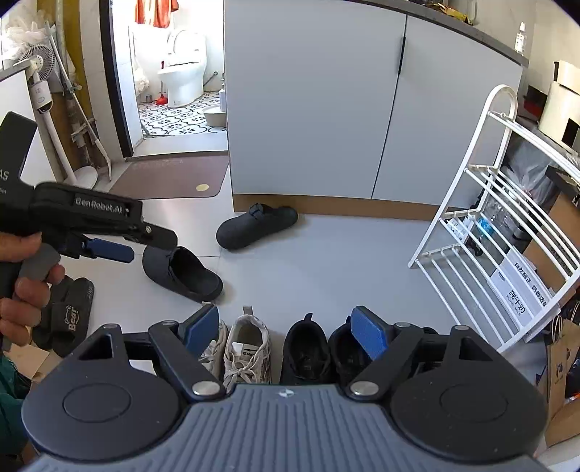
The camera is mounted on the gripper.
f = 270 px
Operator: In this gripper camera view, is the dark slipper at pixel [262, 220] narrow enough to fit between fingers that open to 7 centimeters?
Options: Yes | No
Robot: No
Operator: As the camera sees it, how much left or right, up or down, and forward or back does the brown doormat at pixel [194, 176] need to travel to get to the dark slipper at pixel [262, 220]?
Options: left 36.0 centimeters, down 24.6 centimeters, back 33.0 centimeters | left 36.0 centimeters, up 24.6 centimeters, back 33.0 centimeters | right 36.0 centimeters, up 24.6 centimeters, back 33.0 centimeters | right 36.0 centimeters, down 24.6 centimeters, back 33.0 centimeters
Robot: right 36.0 centimeters, down 24.6 centimeters, back 33.0 centimeters
